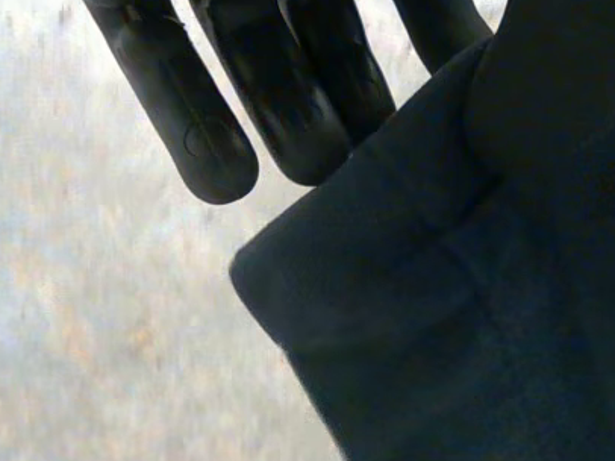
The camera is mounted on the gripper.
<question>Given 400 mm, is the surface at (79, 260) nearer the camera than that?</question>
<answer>No.</answer>
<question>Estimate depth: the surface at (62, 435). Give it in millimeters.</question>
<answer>Approximately 611 mm.</answer>
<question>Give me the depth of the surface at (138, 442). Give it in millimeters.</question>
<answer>Approximately 617 mm.</answer>
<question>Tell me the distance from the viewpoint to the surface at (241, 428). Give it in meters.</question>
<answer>Approximately 0.628 m.</answer>
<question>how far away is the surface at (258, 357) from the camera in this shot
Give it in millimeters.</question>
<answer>Approximately 644 mm.</answer>
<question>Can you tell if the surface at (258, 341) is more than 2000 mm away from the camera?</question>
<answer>No.</answer>
